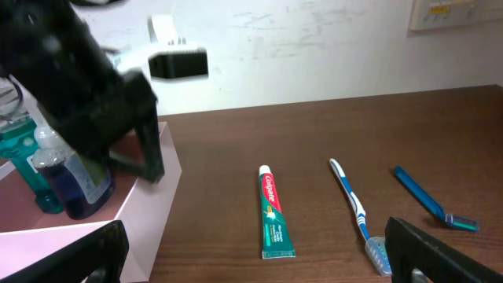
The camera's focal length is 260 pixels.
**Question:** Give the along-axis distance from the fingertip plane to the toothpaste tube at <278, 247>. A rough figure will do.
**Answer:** Roughly 13 cm ahead of the tips.

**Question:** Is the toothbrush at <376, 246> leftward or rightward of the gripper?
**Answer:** Right, no doubt.

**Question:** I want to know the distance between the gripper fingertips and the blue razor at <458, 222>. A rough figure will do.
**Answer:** 29 cm.

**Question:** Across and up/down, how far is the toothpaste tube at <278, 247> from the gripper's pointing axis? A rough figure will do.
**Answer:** Move 3 cm right and 14 cm down.

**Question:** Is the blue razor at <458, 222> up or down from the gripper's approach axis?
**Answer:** Go down.

